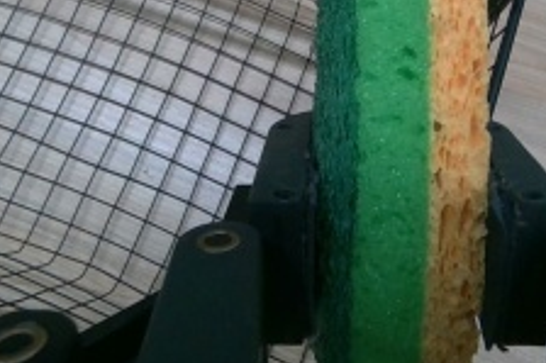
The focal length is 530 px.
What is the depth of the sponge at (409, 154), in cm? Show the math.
Real size ≈ 2.6 cm
Opposite edges: (315, 154), (488, 154)
Apparent size = 488 − 315 = 173 px
Depth = focal length × real size ÷ apparent size = 530 × 2.6 ÷ 173 = 8.0 cm
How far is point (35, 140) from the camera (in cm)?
21.6
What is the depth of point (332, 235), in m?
0.081
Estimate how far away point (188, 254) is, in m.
0.068
